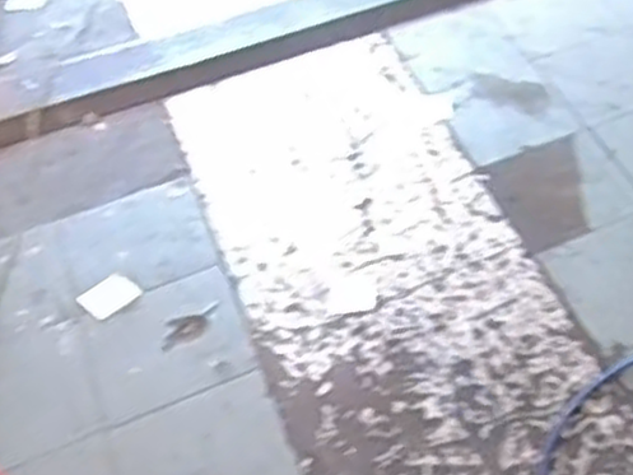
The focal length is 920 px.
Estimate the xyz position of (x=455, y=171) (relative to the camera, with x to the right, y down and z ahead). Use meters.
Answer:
(0.330, -0.158, 2.172)

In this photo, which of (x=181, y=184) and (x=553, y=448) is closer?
(x=553, y=448)

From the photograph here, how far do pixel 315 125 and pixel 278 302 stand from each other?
0.542 m

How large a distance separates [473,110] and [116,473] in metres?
1.145

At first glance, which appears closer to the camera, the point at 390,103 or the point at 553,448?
the point at 553,448

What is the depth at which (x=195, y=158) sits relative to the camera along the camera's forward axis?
2.308m

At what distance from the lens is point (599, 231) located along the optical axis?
6.221 feet

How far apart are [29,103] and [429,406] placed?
52.12 inches

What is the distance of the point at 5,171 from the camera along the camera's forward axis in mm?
2334

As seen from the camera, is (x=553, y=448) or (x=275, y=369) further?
(x=275, y=369)

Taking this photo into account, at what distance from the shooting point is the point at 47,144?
234.8 centimetres

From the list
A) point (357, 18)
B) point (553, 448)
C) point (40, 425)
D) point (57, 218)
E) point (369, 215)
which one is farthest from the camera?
point (357, 18)

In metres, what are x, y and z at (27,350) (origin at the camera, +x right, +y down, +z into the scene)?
(-0.541, 0.219, 1.983)

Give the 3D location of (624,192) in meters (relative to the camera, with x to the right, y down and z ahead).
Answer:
(0.702, -0.102, 2.023)

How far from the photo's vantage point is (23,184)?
7.641 ft

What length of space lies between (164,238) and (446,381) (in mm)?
737

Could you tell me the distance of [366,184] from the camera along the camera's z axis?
7.113 ft

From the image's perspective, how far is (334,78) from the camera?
2.448 metres

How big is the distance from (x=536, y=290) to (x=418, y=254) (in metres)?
0.277

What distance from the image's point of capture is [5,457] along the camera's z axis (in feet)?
5.934

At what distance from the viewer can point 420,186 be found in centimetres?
212.6

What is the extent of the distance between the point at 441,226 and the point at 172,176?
662 mm

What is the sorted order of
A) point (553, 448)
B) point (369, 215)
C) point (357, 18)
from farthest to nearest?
point (357, 18)
point (369, 215)
point (553, 448)
